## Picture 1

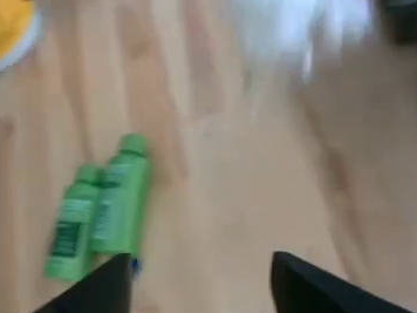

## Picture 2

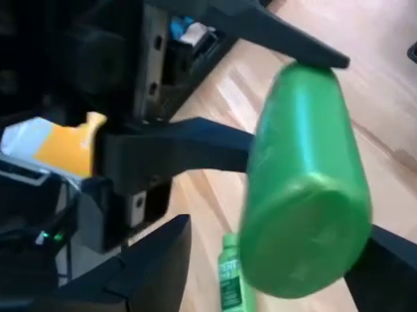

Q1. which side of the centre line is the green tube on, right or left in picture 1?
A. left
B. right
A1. A

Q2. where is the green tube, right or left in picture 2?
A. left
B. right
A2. B

